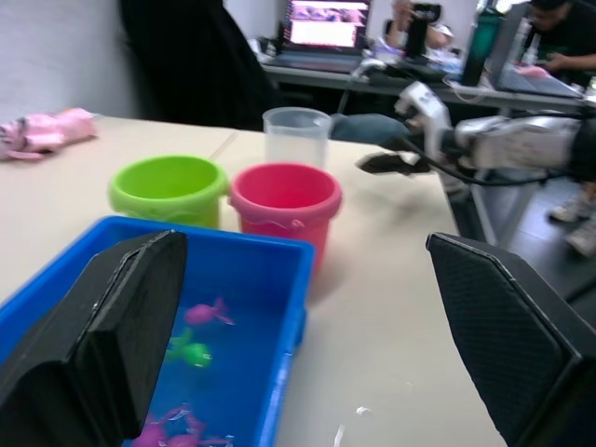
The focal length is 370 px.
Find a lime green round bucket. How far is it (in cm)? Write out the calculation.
Location: (179, 200)
Edge pixels: (113, 179), (222, 195)
Size in pixels = sqrt((222 - 113)**2 + (195 - 179)**2) = 110 px
True size ~ 11.3 cm
Depth = focal length * true size / size in pixels = 370 * 11.3 / 110 = 38.0 cm
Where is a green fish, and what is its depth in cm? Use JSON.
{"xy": [196, 354], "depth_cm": 28.7}
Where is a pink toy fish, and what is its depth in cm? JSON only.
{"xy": [201, 314], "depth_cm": 32.9}
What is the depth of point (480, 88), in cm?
108.5
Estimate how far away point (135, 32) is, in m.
0.914
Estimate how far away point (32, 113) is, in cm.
70.4
